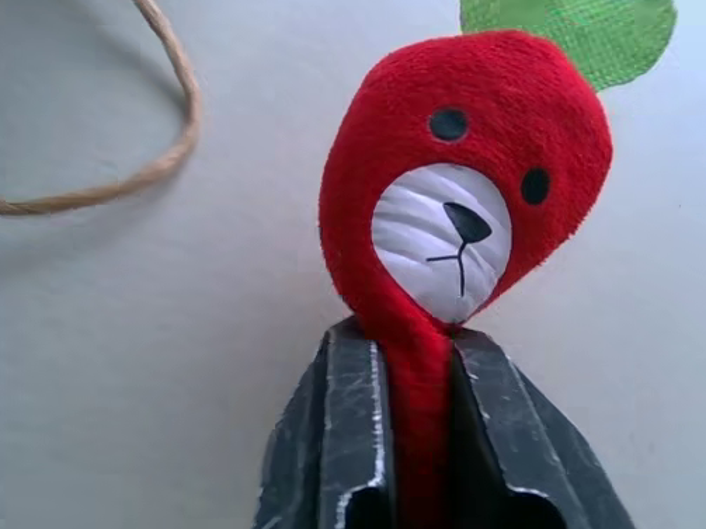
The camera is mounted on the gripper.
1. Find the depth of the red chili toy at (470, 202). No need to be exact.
I'd estimate 3 inches.
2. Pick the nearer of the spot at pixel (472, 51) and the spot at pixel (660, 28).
Going with the spot at pixel (472, 51).
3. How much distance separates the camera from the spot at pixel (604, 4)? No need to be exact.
Maybe 4 inches.
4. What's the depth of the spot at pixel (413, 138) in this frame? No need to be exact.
3 inches or so.
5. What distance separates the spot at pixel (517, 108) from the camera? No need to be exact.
3 inches.
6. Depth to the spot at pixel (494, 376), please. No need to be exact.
Around 3 inches.
